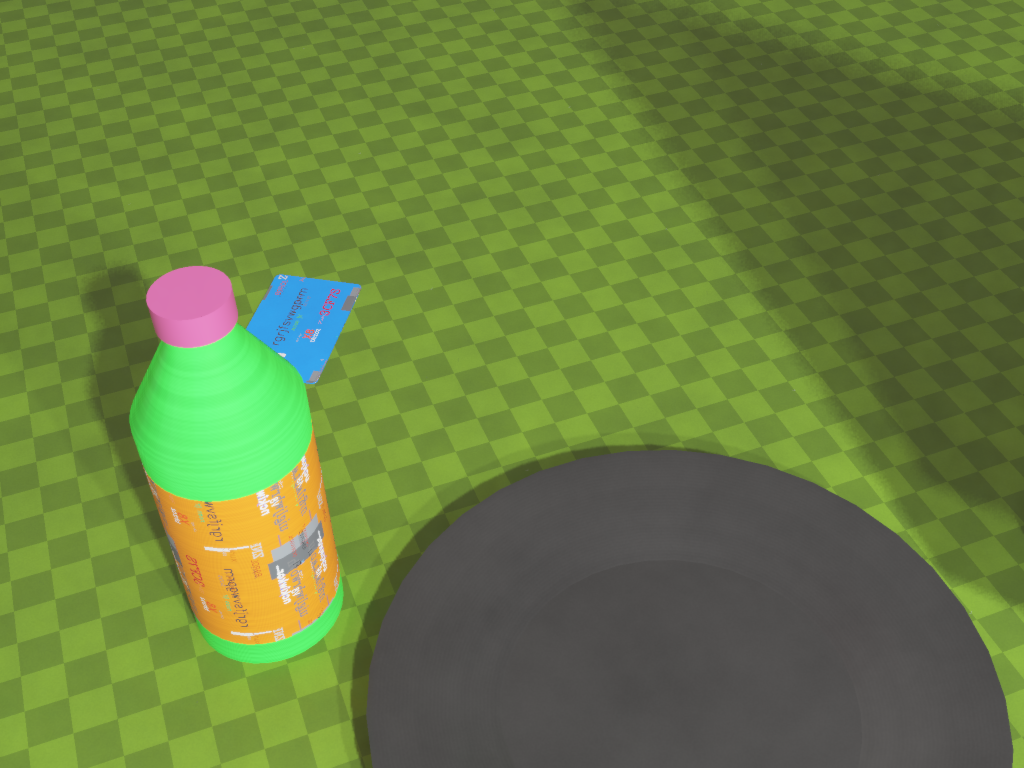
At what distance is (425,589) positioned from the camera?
54.0cm

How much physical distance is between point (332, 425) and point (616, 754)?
237 mm

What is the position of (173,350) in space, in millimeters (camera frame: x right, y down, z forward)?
(-122, -12, 434)

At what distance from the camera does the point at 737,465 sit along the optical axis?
0.587m

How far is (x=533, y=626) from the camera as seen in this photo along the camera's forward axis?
54.1cm

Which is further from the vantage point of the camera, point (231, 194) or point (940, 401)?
point (231, 194)

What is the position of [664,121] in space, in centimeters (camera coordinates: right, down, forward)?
(10.7, -18.4, 84.4)

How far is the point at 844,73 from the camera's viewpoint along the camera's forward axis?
887 mm

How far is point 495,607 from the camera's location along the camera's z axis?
0.543m

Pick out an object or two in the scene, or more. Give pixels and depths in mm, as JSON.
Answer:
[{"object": "card", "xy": [304, 320], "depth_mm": 697}]

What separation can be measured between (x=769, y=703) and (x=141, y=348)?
0.394 metres

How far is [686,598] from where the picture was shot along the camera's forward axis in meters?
0.550

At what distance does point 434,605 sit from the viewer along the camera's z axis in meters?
0.536

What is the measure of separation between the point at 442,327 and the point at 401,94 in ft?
0.847

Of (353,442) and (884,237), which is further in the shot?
(884,237)

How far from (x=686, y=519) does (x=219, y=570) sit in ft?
0.722

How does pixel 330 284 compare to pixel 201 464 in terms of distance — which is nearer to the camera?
pixel 201 464

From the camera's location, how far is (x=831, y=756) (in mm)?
493
